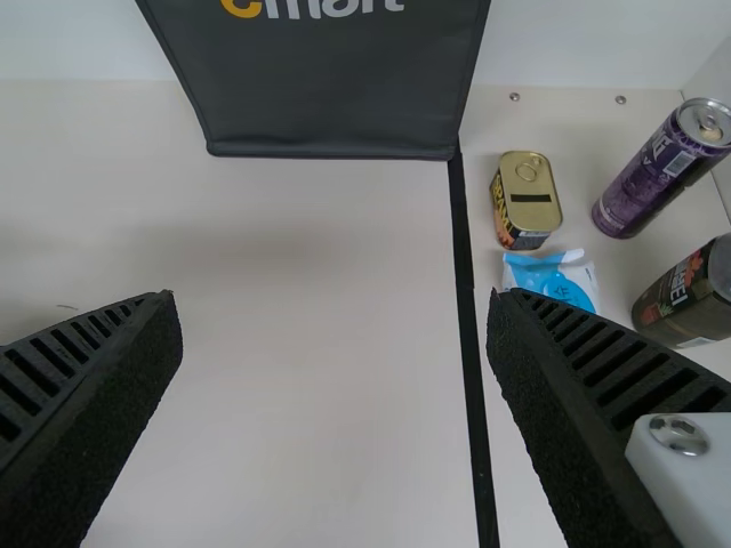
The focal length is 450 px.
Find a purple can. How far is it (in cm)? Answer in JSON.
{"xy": [691, 142], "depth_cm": 37.1}
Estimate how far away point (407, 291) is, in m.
0.471
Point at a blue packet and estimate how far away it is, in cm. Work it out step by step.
Position in the image: (562, 276)
Edges: (503, 281), (596, 281)
Size in the image = 596 − 503 = 93 px
Actual size ≈ 8.5 cm
Depth = focal length × actual size ÷ size in the image = 450 × 8.5 ÷ 93 = 41.1 cm
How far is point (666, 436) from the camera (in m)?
0.062
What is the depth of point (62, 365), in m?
0.081
